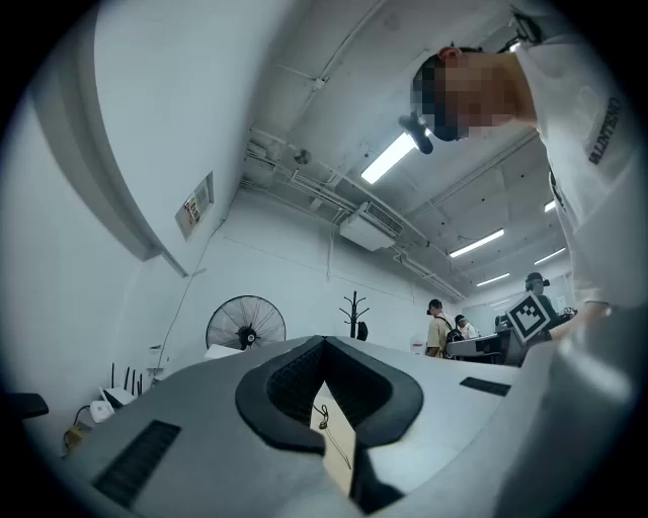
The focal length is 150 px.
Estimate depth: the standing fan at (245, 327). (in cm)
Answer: 129 centimeters.
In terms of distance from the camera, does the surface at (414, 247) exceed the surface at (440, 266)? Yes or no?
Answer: No.
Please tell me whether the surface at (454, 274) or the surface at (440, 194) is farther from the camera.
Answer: The surface at (454, 274).
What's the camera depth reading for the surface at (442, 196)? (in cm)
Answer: 214 centimeters.
